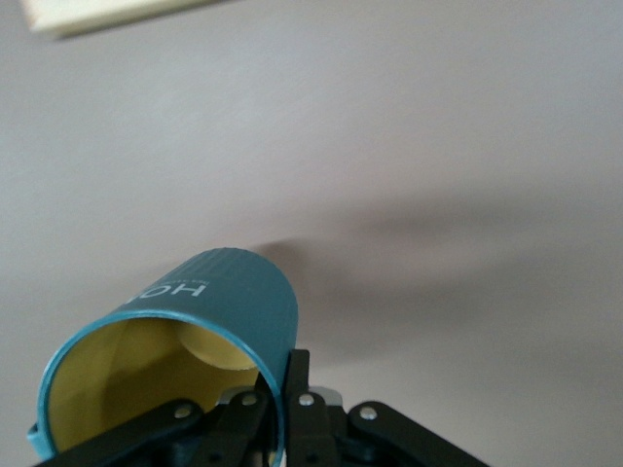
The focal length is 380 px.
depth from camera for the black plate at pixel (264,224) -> no black plate in this image
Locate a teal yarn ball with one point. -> not in this picture
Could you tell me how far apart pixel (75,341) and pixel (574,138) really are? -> around 29.9 cm
